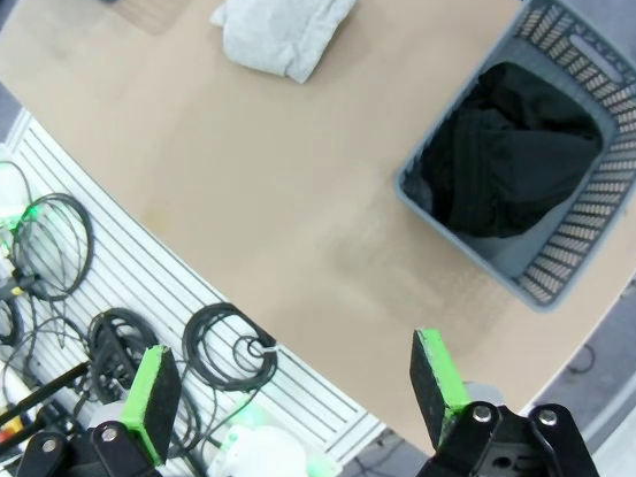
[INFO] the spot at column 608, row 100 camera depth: 44 cm
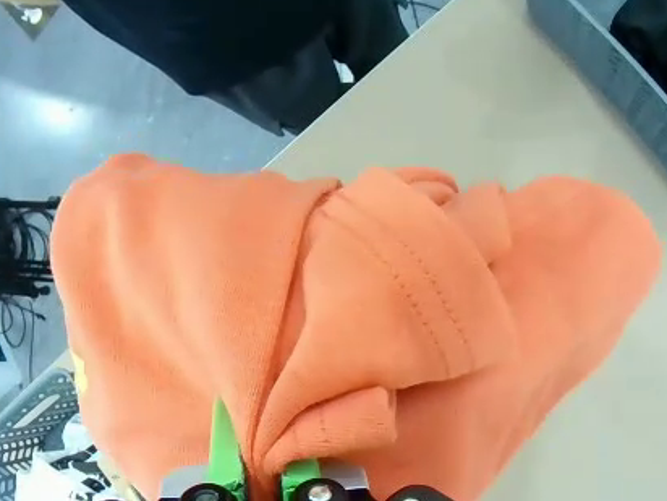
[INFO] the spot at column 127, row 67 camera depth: 173 cm
